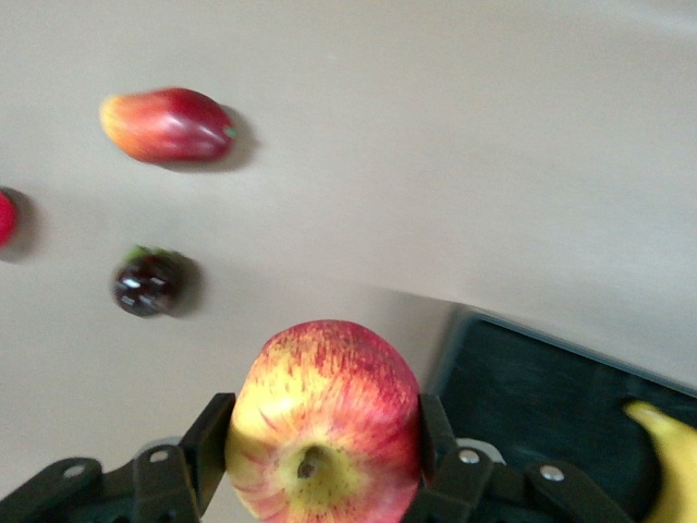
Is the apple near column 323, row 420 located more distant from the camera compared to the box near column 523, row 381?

no

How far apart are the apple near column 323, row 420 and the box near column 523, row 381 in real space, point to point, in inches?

12.1

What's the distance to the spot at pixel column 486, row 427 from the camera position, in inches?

15.3

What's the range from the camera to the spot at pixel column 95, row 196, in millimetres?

421

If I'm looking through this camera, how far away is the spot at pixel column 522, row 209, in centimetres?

37.0

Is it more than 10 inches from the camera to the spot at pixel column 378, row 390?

no

